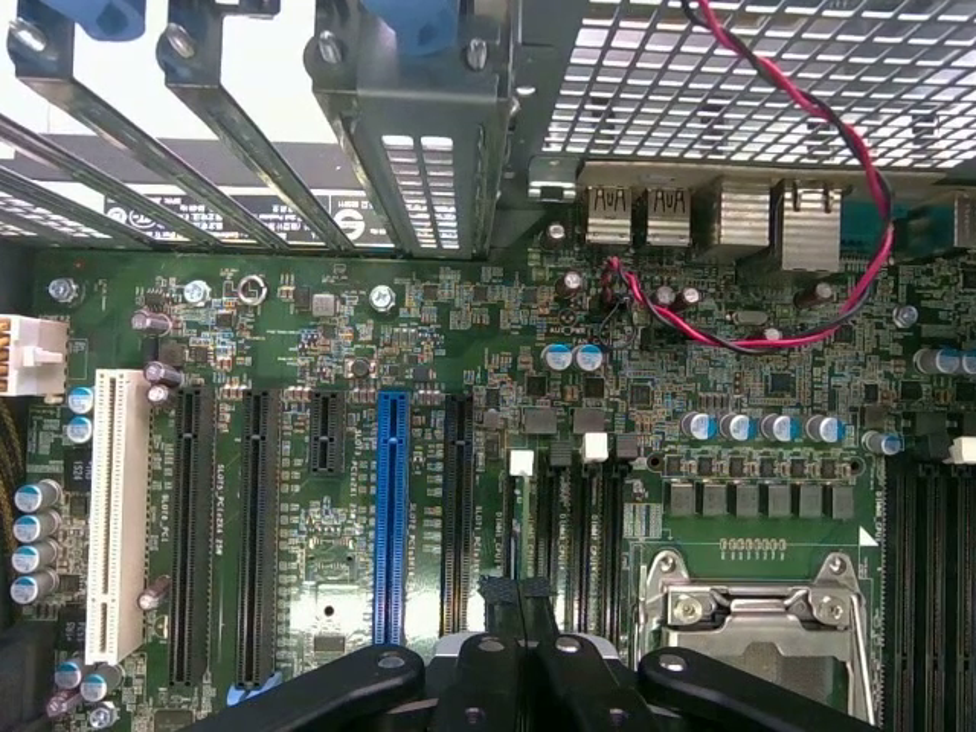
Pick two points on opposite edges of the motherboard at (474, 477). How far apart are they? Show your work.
Physical span ≈ 26.8 cm
Edge pixels: (60, 485), (890, 469)
Apparent span = sqrt((890 - 60)^2 + (485 - 469)^2) = 830 px
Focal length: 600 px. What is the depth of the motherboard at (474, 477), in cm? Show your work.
Distance from the camera = focal length * physical span / apparent span = 600 * 26.8 / 830 = 19.4 cm
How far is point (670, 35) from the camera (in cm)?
10.3
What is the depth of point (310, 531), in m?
0.191
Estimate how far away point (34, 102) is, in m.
0.094
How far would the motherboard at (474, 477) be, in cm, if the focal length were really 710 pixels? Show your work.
Distance from the camera = focal length * physical span / apparent span = 710 * 26.8 / 830 = 22.9 cm
